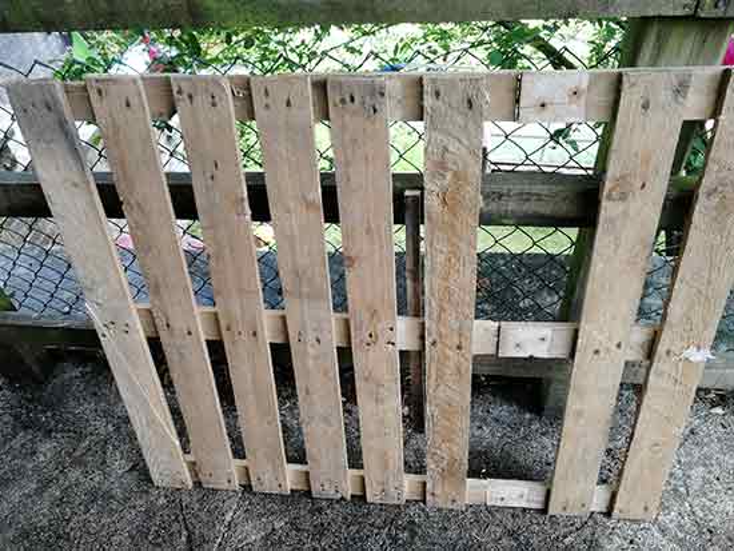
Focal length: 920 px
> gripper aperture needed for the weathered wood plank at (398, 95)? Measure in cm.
7.6 centimeters
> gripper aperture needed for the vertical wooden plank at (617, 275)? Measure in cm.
9.8 centimeters
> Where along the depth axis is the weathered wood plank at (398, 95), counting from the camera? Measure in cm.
159.6 centimeters
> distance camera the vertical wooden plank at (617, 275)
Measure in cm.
173.5 centimeters
